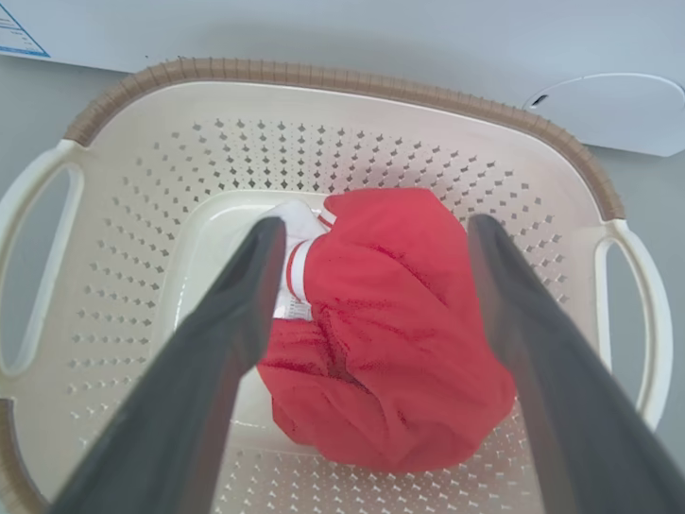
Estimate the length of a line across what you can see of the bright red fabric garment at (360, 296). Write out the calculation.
Actual span ≈ 19.4 cm
Opposite edges: (329, 198), (416, 471)
Apparent span = √((416 - 329)² + (471 - 198)²) = 287 px
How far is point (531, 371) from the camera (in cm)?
7.0
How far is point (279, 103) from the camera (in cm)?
27.9
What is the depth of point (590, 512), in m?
0.053
